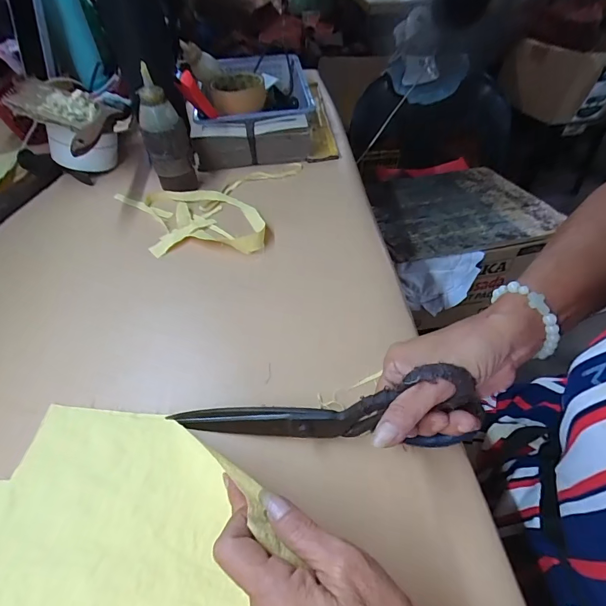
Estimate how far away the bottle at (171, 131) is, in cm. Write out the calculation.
Edge pixels: (146, 85), (185, 191)
Physical size across the line of sight: about 13.8 cm
Size in pixels = sqrt((185 - 146)^2 + (191 - 85)^2) = 113 px
Focal length: about 380 px
Distance from the camera = focal length * physical size / size in pixels = 380 * 13.8 / 113 = 46.4 cm
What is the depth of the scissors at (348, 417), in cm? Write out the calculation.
Edge pixels: (188, 429), (477, 389)
Physical size across the line of sight: about 21.3 cm
Size in pixels = sqrt((477 - 188)^2 + (429 - 389)^2) = 292 px
Distance from the camera = focal length * physical size / size in pixels = 380 * 21.3 / 292 = 27.7 cm
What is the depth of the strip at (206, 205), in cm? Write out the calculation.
Edge pixels: (114, 198), (302, 166)
Physical size across the line of sight: about 23.9 cm
Size in pixels = sqrt((302 - 114)^2 + (198 - 166)^2) = 191 px
Distance from the camera = focal length * physical size / size in pixels = 380 * 23.9 / 191 = 47.5 cm
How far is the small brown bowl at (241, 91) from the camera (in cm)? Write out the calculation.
Edge pixels: (208, 93), (267, 93)
Physical size across the line of sight: about 8.9 cm
Size in pixels = 267 - 208 = 59 px
Distance from the camera = focal length * physical size / size in pixels = 380 * 8.9 / 59 = 57.3 cm
